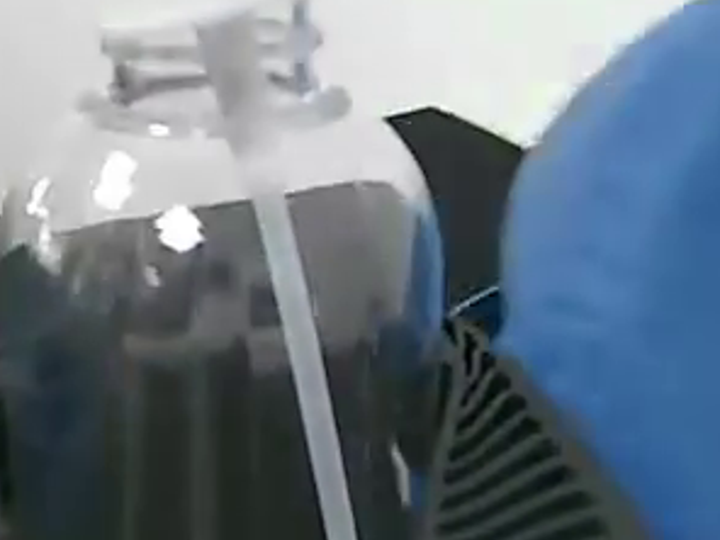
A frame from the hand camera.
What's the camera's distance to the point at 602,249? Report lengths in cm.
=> 18.8 centimeters
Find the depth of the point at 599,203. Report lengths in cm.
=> 19.2 centimeters
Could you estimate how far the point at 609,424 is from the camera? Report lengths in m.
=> 0.176 meters
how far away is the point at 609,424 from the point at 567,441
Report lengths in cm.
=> 7.4 centimeters
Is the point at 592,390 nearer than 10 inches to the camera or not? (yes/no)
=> Yes
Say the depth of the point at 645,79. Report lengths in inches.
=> 8.0 inches
